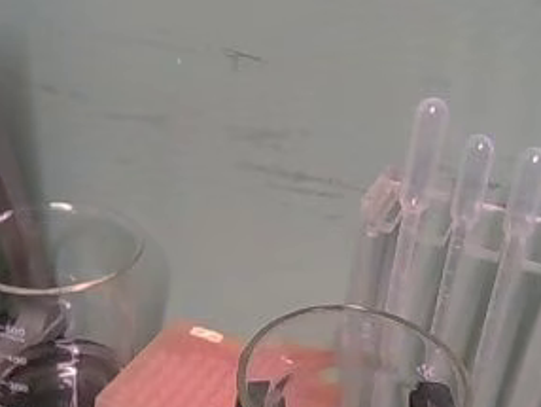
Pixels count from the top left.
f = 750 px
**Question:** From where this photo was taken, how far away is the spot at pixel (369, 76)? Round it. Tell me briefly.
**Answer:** Roughly 0.36 m from the viewpoint.

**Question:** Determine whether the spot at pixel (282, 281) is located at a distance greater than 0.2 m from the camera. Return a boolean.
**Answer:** true

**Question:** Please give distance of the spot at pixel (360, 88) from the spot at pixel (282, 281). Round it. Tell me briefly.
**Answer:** Close to 0.13 m.

